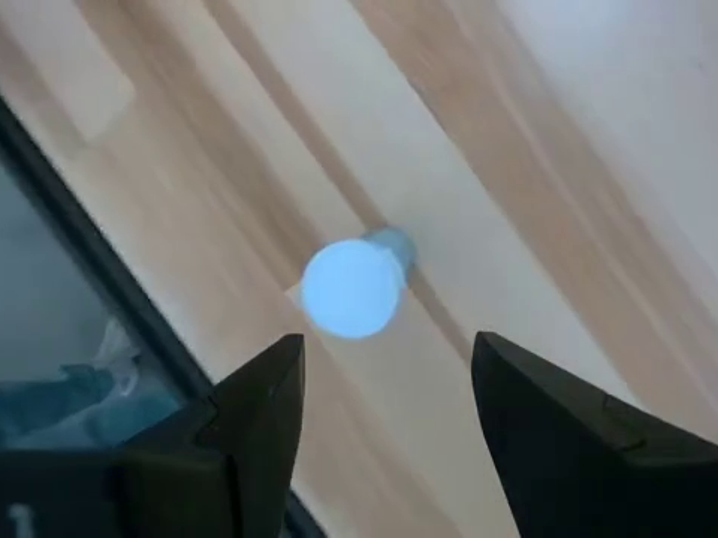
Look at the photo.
The left-right offset of the white cap with respect to the end effector is 1 centimetre to the left.
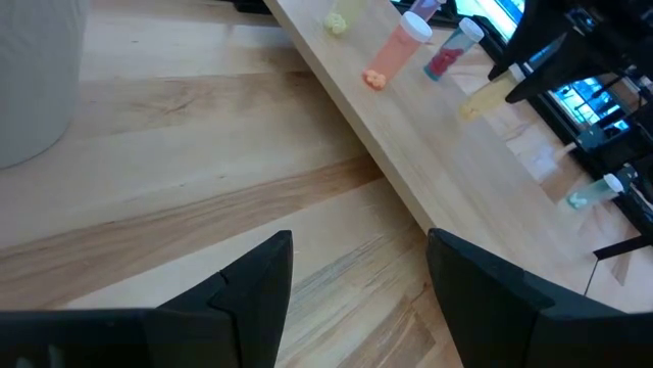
The left-right offset of the pink bottle near (x=393, y=51) with respect to the end effector is 4 centimetres to the right.
